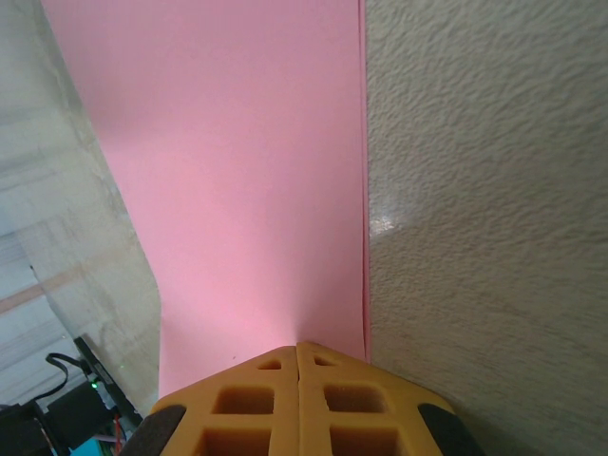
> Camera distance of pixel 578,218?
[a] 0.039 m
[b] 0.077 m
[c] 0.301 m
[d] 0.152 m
a
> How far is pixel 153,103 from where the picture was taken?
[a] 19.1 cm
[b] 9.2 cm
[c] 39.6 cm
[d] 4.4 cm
b
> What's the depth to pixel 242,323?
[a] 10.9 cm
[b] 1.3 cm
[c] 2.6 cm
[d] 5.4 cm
a
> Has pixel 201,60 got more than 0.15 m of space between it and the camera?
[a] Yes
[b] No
b
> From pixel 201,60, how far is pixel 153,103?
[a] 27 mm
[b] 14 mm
a
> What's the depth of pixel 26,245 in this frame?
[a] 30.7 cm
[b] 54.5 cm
b
